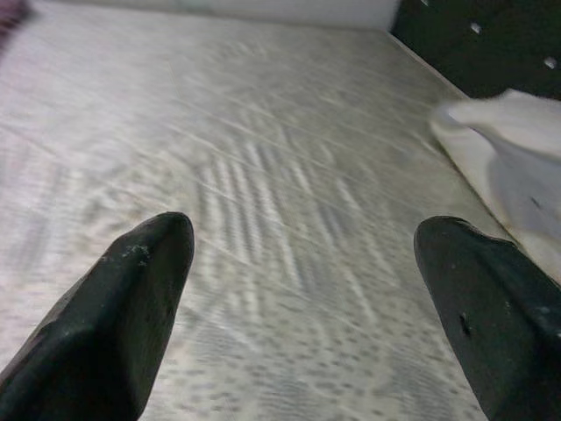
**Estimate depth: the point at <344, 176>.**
70.0 cm

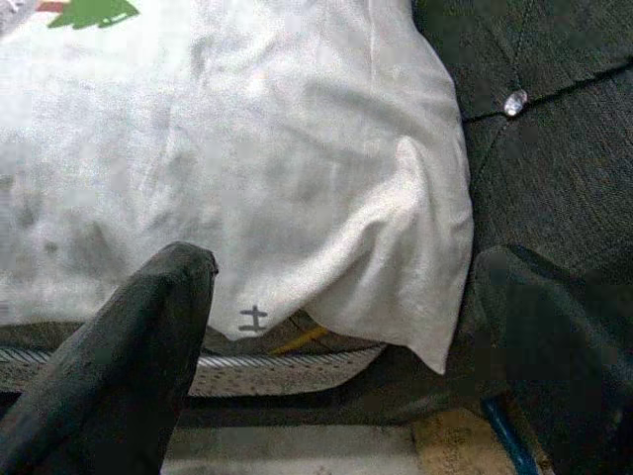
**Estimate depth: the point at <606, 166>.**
21.8 cm

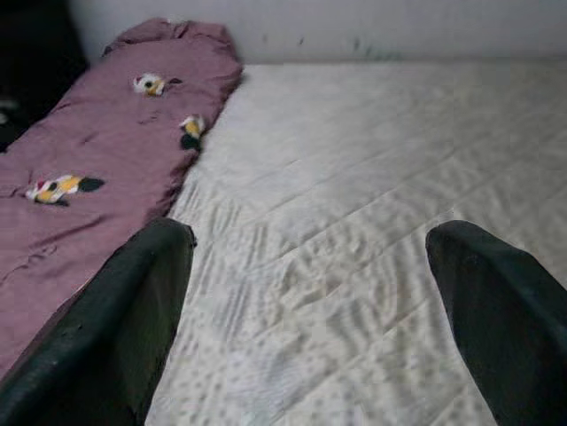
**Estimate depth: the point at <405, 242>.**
57.0 cm

